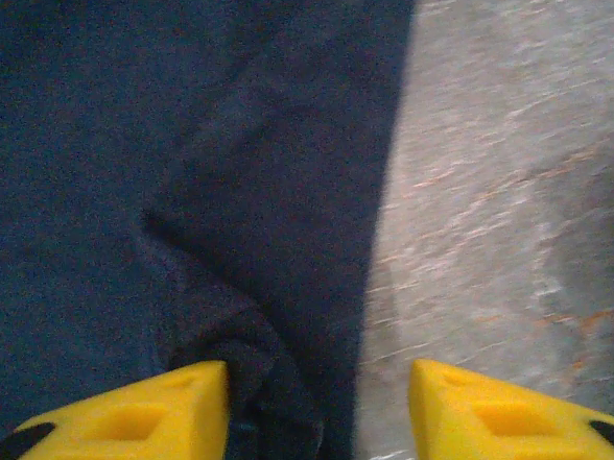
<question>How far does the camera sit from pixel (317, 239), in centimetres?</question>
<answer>11</answer>
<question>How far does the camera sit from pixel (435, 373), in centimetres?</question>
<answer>8</answer>
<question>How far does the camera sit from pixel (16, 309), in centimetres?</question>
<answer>10</answer>
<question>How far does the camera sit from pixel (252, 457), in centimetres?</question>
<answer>11</answer>
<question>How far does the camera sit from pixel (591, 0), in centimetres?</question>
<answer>11</answer>
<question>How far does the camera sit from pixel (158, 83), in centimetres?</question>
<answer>10</answer>
